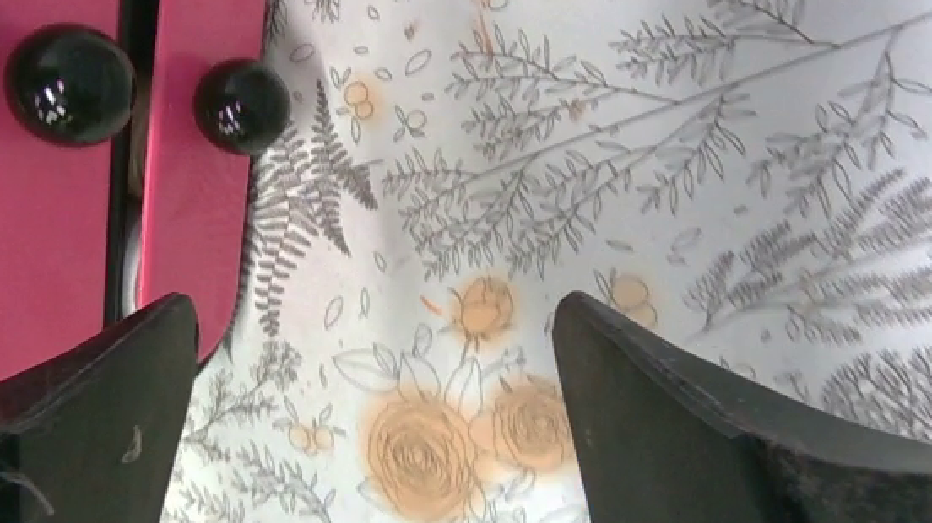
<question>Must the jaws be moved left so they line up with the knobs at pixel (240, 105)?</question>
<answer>yes</answer>
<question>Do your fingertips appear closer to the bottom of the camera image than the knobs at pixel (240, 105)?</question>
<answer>yes</answer>
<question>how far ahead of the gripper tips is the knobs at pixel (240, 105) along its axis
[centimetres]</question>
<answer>9 centimetres</answer>
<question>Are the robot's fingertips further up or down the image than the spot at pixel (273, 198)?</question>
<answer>down</answer>
